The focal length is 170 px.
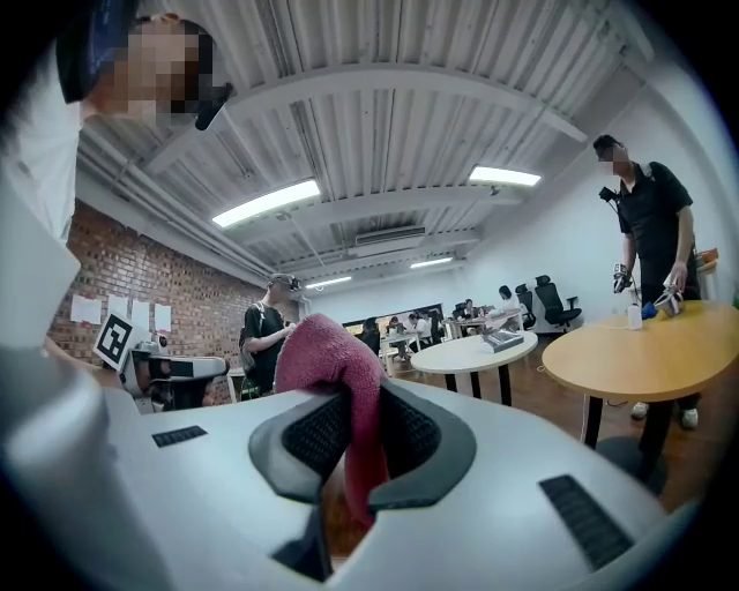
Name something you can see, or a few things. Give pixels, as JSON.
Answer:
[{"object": "pink cloth", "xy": [326, 353]}]

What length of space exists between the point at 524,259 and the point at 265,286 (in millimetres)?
5805

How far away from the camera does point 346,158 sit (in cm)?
180.0

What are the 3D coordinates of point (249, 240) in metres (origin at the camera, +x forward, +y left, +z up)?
(2.402, 1.859, 0.826)

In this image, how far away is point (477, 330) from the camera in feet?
12.16

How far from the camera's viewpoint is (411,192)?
8.179 ft

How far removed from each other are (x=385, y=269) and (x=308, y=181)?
367.6 centimetres

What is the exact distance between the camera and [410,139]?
1.63 m

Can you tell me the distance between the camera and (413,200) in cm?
247.7

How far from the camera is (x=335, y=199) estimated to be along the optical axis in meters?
2.47

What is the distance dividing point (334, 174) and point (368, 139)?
0.65 metres

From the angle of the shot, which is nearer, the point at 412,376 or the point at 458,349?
the point at 458,349

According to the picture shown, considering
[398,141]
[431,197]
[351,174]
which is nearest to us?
[398,141]

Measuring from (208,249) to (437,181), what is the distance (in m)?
3.78

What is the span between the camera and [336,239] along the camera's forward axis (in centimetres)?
362.5

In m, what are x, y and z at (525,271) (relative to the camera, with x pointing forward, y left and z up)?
(2.933, -3.368, 0.443)

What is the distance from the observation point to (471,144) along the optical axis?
168.5cm

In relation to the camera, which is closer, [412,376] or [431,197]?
[431,197]
